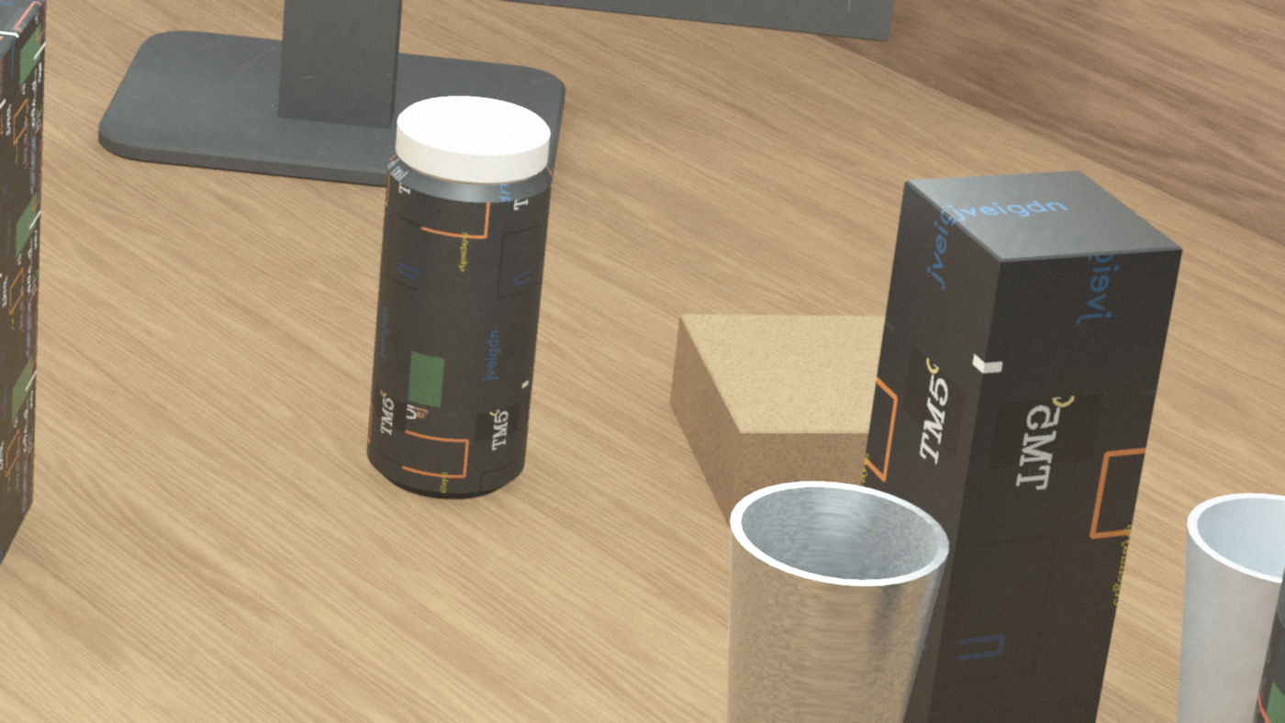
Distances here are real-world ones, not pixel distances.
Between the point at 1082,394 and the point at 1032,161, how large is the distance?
62.1cm

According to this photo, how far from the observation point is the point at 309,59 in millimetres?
1582

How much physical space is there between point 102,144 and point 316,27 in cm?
11.7

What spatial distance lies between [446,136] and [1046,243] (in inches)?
10.37

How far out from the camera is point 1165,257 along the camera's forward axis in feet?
3.466

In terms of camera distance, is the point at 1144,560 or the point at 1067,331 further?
the point at 1144,560

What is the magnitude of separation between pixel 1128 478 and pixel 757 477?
0.206m

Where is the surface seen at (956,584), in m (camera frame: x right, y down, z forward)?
(0.104, 0.074, 1.081)

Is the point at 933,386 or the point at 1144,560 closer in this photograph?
the point at 933,386

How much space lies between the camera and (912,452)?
1.097 m

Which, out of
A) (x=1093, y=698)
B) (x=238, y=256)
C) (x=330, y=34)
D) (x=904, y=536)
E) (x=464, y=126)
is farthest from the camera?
(x=330, y=34)

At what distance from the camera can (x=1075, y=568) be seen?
1.098 meters

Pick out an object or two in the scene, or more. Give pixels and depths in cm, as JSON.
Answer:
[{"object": "box", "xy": [1020, 428], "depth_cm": 106.3}]

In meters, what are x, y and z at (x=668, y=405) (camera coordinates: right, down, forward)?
(0.011, 0.018, 1.363)

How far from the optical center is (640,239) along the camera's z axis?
60.06 inches

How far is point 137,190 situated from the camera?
59.77 inches

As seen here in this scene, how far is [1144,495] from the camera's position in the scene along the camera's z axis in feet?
4.365

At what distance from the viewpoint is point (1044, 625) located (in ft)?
3.621
